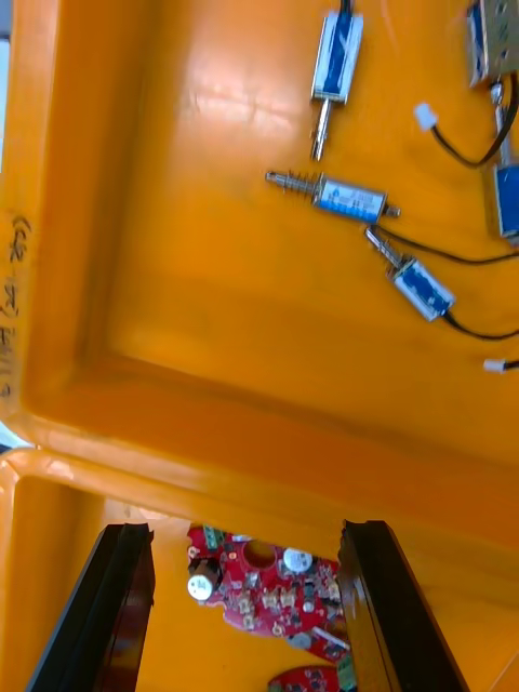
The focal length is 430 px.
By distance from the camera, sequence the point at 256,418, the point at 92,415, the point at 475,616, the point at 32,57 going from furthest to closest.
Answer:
the point at 475,616 → the point at 256,418 → the point at 92,415 → the point at 32,57

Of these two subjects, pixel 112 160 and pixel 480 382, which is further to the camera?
pixel 480 382

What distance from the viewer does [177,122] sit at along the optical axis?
0.631ft

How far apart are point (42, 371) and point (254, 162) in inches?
5.17

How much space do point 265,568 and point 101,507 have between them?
109mm

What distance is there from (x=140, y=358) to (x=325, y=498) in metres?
0.121

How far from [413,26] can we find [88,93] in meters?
0.134

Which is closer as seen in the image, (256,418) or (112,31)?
(112,31)

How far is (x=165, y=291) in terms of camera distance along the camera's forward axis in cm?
21.8

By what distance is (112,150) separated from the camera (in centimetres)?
18.1

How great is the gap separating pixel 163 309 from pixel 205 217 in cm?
5.2

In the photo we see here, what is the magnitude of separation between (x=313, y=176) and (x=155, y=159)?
7.4 centimetres

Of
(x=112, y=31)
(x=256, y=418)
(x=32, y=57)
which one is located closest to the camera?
(x=32, y=57)

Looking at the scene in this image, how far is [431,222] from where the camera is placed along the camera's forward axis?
19.6 cm

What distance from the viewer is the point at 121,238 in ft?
0.695

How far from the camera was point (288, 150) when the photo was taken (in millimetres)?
192

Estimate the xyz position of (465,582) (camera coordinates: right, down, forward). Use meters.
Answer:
(0.093, 0.106, 0.181)

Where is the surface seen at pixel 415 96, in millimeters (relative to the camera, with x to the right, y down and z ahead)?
(72, -103, 181)

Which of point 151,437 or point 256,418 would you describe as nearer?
point 151,437

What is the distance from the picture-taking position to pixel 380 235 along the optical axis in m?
0.197

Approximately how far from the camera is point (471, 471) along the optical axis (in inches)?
8.69

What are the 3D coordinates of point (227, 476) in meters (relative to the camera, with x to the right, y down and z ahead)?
(-0.009, 0.058, 0.175)

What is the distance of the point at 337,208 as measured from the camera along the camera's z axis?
0.601 ft
